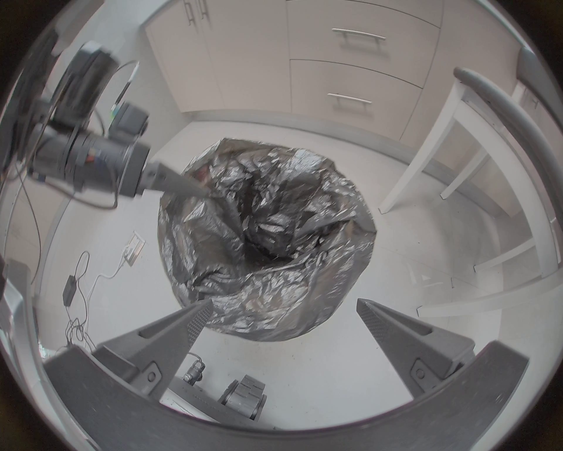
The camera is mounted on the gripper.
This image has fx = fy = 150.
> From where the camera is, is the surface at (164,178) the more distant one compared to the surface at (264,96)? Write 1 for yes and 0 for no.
0
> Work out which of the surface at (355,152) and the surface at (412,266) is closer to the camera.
The surface at (412,266).
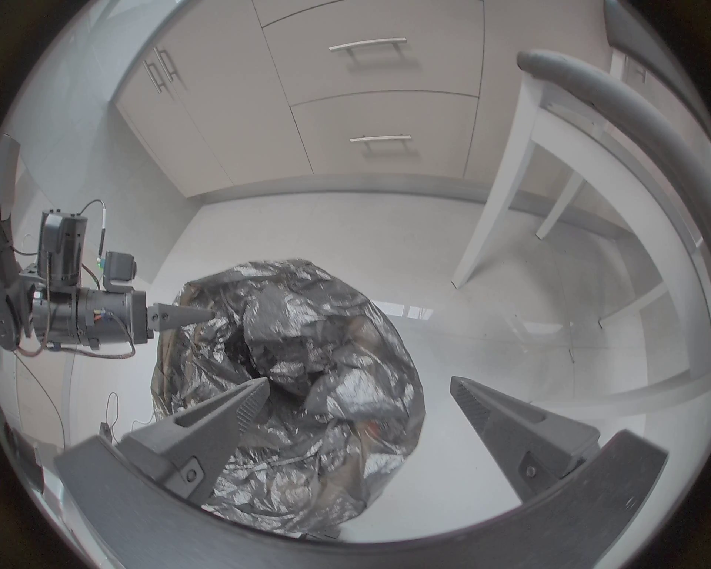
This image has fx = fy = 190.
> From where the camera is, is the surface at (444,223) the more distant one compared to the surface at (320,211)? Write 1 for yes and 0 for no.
0
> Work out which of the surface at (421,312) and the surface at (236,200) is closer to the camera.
The surface at (421,312).
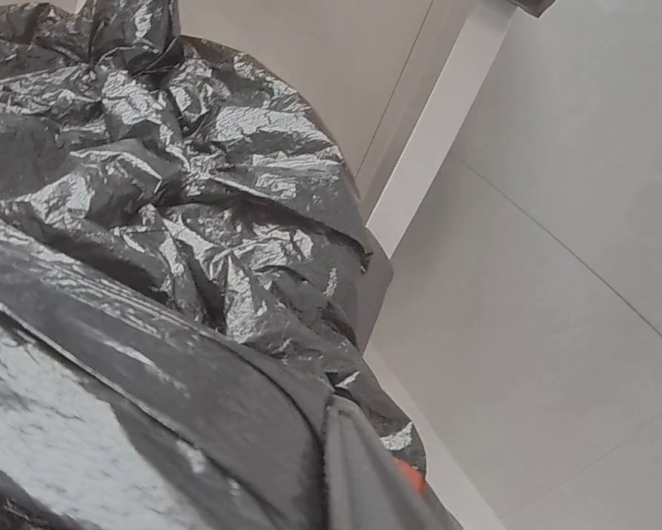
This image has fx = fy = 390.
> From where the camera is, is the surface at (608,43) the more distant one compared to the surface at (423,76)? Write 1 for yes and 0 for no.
0
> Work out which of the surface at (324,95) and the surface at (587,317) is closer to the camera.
The surface at (587,317).
